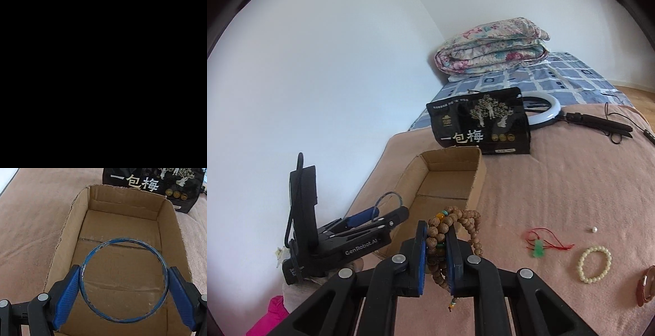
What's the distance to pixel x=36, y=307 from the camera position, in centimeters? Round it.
7 cm or so.
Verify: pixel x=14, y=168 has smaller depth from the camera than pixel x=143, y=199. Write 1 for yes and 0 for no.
0
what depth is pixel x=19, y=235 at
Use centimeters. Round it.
Estimated at 26 cm.
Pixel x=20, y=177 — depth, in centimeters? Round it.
I'd say 35 cm.
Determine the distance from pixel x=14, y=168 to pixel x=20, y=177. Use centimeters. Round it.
Looks like 5 cm.
